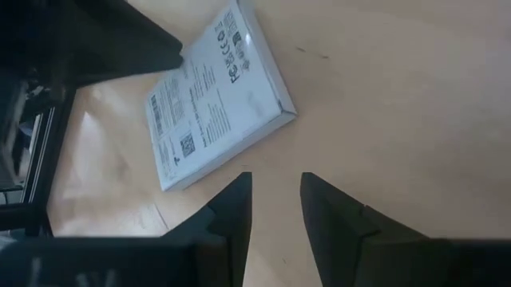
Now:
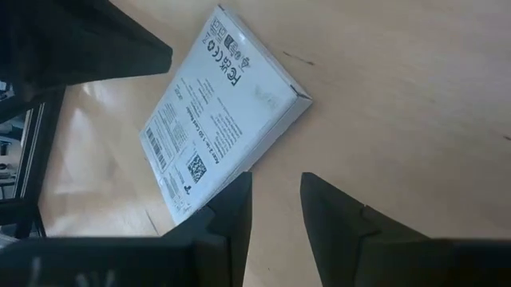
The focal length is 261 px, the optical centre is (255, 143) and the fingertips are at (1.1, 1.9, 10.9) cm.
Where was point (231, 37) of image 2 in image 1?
[240, 34]
